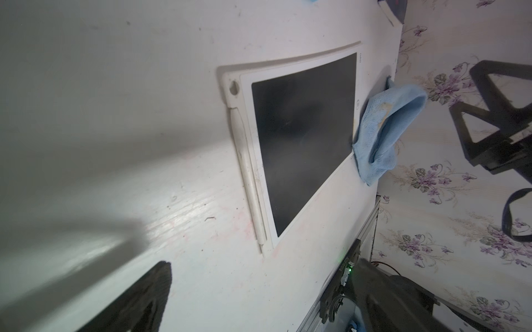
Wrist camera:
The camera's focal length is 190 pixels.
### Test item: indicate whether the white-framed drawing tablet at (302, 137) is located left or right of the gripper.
Should be right.

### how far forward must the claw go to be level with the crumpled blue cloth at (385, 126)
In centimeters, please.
I'd say 33.5 centimeters.

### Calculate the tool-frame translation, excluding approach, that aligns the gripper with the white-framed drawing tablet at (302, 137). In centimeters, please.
Move 4.3 centimeters to the right and 2.1 centimeters up.

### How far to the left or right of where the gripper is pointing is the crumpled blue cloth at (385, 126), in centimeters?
26.9 centimeters to the right.

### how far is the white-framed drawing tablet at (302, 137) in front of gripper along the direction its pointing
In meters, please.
Approx. 0.127 meters.

